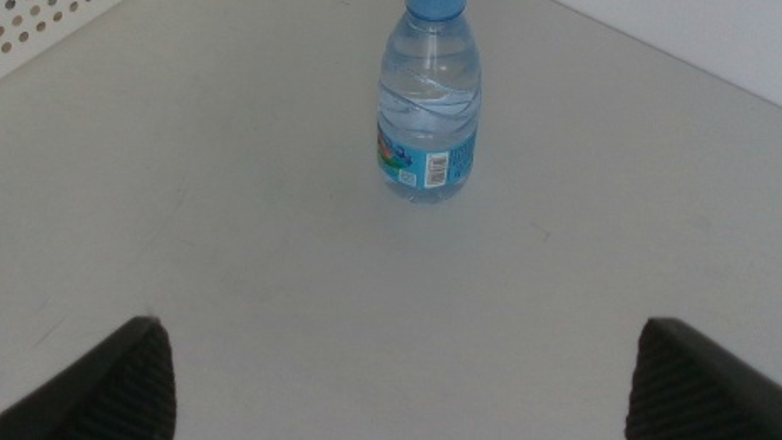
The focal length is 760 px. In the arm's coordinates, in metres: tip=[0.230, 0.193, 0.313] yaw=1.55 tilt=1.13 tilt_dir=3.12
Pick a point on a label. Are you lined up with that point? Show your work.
Label: at (423, 168)
Where the gripper would land if lowered straight down: below the picture
Gap right in the picture ~ 0.027 m
Gap up in the picture ~ 0.273 m
Picture right, in the arm's axes = (cos(yaw), sin(yaw)) = (cos(1.55), sin(1.55)) = (0.021, 1.000)
Picture up, in the arm's axes = (-sin(yaw), cos(yaw)) = (-1.000, 0.021)
Move = gap right * picture right + gap up * picture up = 0.027 * (0.021, 1.000) + 0.273 * (-1.000, 0.021) = (-0.272, 0.033) m
New position = tip + move = (0.230, 0.193) + (-0.272, 0.033) = (-0.042, 0.226) m
Length of the move = sqrt((-0.272)**2 + 0.033**2) = 0.274 m
Lined up (within 0.02 m)? 0.274 >= 0.02, so no
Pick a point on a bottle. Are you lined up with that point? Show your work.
Bottle: at (430, 71)
Where the gripper would land if lowered straight down: below the picture
Gap right in the picture ~ 0.027 m
Gap up in the picture ~ 0.279 m
Picture right, in the arm's axes = (cos(yaw), sin(yaw)) = (cos(1.55), sin(1.55)) = (0.021, 1.000)
Picture up, in the arm's axes = (-sin(yaw), cos(yaw)) = (-1.000, 0.021)
Move = gap right * picture right + gap up * picture up = 0.027 * (0.021, 1.000) + 0.279 * (-1.000, 0.021) = (-0.278, 0.033) m
New position = tip + move = (0.230, 0.193) + (-0.278, 0.033) = (-0.048, 0.226) m
Length of the move = sqrt((-0.278)**2 + 0.033**2) = 0.280 m
Lined up (within 0.02 m)? 0.280 >= 0.02, so no
